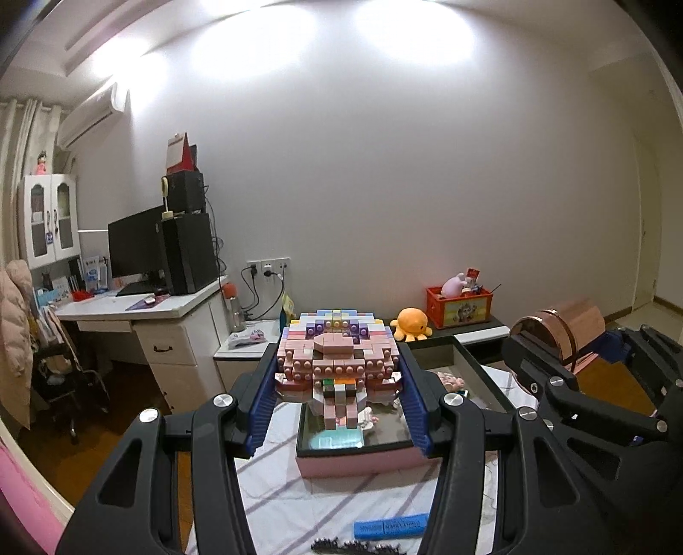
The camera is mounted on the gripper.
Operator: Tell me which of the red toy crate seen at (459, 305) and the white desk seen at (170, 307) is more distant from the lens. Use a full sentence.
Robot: From the camera's viewpoint, the farther of the red toy crate seen at (459, 305) and the white desk seen at (170, 307) is the red toy crate.
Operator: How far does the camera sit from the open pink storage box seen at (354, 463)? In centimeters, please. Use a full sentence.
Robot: The open pink storage box seen at (354, 463) appears at a camera distance of 24.7cm.
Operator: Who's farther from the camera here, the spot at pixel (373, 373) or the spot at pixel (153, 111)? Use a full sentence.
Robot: In this photo, of the spot at pixel (373, 373) and the spot at pixel (153, 111), the more distant one is the spot at pixel (153, 111).
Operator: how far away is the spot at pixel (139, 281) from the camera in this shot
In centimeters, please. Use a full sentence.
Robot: The picture puts the spot at pixel (139, 281) at a depth of 133.4cm.
